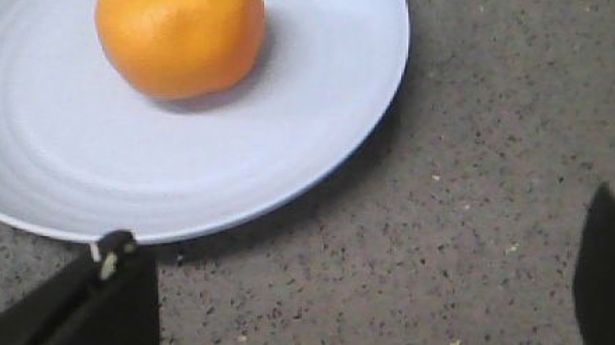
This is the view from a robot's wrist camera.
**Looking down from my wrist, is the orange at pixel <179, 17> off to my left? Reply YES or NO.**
YES

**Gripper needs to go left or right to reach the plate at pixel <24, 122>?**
Left

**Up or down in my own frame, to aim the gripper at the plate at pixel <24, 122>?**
Down

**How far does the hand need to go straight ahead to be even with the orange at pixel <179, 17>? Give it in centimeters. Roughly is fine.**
Approximately 19 centimeters

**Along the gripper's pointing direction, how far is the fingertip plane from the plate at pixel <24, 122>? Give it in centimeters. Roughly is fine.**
Approximately 20 centimeters

